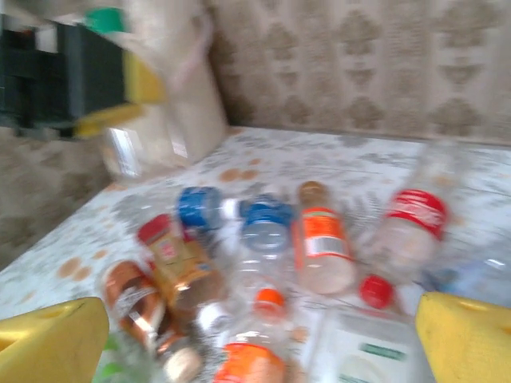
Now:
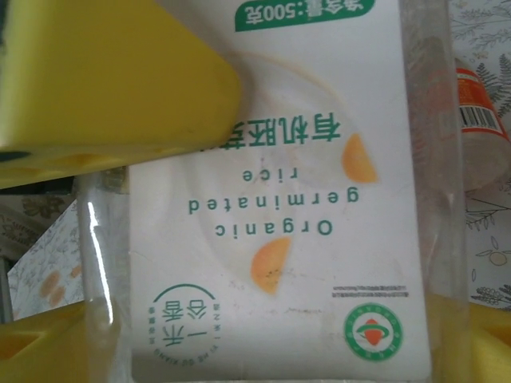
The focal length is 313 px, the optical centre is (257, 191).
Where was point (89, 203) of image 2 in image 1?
moved
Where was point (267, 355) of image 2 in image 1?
out of view
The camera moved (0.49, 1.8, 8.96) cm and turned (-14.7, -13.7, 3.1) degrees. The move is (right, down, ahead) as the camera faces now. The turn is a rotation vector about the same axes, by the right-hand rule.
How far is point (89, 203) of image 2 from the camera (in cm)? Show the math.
In image 1: it moved, so can't triangulate
Estimated depth ≈ 7.6 cm
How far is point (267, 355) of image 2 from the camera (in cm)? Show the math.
In image 1: out of view, so can't triangulate
Estimated depth ≈ 6.4 cm
